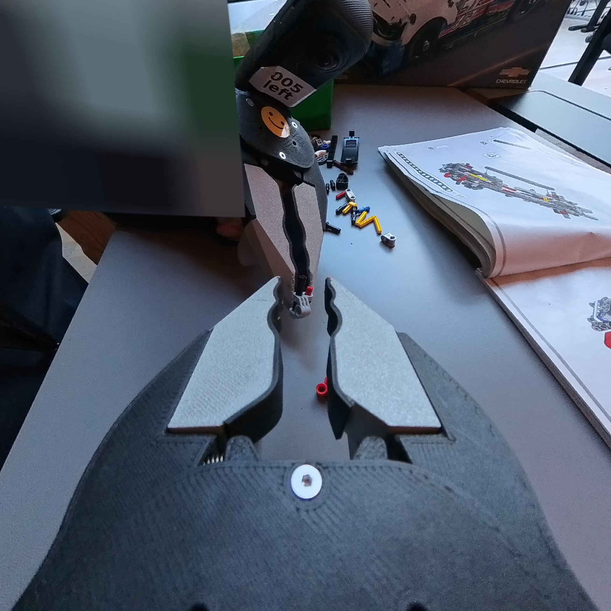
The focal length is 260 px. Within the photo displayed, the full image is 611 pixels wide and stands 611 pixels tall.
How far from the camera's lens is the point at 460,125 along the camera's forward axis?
0.400 meters

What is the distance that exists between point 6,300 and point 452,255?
0.392m

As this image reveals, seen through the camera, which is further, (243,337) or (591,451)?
(591,451)

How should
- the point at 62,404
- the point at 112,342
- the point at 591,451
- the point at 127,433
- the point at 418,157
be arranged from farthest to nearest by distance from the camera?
1. the point at 418,157
2. the point at 112,342
3. the point at 62,404
4. the point at 591,451
5. the point at 127,433

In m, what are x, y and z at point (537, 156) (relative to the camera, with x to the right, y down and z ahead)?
(0.285, -0.183, 0.315)

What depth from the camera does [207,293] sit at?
0.788ft

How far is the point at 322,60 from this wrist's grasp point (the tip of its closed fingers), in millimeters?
138

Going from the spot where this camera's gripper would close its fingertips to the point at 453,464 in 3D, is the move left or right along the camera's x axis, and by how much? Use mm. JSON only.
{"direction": "right", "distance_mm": 33}

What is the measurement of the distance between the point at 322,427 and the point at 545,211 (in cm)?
26.5

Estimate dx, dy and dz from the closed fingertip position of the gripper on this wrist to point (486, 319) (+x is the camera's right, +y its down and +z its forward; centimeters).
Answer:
(14.0, 2.5, 4.5)

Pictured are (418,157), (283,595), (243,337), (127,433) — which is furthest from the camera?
(418,157)

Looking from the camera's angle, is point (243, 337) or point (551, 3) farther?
point (551, 3)

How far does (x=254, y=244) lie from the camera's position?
17.5 cm

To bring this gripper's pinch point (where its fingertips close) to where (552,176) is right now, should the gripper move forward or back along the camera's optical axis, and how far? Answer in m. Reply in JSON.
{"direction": "forward", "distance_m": 0.130}

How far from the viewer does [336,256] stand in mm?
254

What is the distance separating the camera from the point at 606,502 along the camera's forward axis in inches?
5.14

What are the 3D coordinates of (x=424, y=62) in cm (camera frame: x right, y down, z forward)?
(22.9, -46.6, 49.2)

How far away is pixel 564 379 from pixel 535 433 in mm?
42

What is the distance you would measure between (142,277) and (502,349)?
323 mm

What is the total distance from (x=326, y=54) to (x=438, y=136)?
31.4cm

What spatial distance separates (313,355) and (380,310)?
6.8 cm

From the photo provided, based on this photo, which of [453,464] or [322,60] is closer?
[453,464]

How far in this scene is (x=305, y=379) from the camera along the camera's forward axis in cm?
18.3

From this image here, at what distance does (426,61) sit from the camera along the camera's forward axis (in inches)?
19.28

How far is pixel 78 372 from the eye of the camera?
0.203 meters

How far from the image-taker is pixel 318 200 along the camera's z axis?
0.692ft

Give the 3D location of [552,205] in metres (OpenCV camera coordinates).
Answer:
(0.229, -0.093, 0.237)
